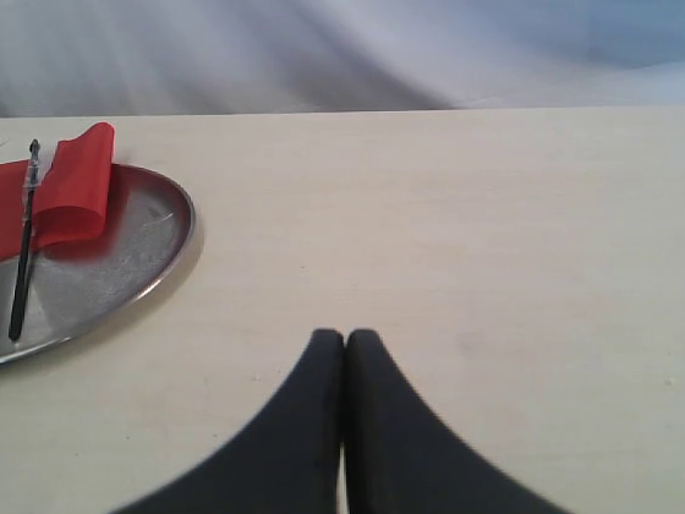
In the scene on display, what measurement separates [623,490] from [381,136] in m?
0.372

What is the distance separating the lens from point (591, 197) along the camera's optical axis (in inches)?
18.88

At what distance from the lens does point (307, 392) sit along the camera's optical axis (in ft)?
0.296

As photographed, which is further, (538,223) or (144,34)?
(144,34)

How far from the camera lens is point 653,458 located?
30.7 cm

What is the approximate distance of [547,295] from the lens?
39.2 centimetres

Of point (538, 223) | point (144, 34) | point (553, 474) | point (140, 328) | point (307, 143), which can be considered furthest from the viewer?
point (144, 34)

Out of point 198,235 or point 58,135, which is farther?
point 58,135

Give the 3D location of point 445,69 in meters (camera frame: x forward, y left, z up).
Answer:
(0.722, -0.125, 0.227)

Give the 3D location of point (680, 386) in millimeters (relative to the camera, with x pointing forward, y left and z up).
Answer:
(337, -182, -69)

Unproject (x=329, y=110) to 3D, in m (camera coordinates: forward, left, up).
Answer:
(0.773, 0.017, 0.190)

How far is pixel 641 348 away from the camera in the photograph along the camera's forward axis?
0.358 meters

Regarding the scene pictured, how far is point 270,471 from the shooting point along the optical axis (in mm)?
69

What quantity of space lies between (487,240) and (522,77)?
14.87 inches

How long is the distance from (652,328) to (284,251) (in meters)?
0.241

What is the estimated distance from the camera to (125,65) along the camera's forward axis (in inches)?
28.81

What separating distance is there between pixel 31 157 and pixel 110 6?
0.261 meters

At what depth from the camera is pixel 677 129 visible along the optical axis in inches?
22.05

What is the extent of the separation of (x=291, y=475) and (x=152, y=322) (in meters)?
0.338

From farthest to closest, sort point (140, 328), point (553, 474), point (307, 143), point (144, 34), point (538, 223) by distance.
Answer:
point (144, 34) > point (307, 143) > point (538, 223) > point (140, 328) > point (553, 474)

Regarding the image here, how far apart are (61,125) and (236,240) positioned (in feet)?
1.006

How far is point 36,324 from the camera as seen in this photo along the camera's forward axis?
38.0 cm
